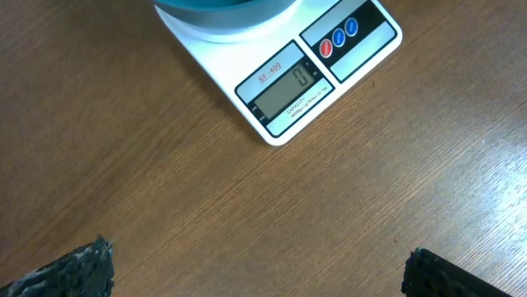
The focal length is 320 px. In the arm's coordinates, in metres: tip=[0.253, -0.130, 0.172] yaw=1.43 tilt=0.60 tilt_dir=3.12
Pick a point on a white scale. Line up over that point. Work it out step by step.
White scale: at (284, 65)
Where the gripper would land: (279, 220)
Gap right in the picture ~ 0.004 m
Gap up in the picture ~ 0.130 m
Picture right, in the arm's axes = (cos(yaw), sin(yaw)) = (cos(1.43), sin(1.43)) = (0.140, 0.990)
Picture up, in the arm's axes = (-sin(yaw), cos(yaw)) = (-0.990, 0.140)
Move = gap right * picture right + gap up * picture up = 0.004 * (0.140, 0.990) + 0.130 * (-0.990, 0.140) = (-0.128, 0.022) m
Target = tip + move = (0.253, -0.130) + (-0.128, 0.022) = (0.125, -0.108) m
Length of the move = sqrt((-0.128)**2 + 0.022**2) = 0.130 m
Lined up before moving (within 0.02 m)? 0.130 >= 0.02, so no
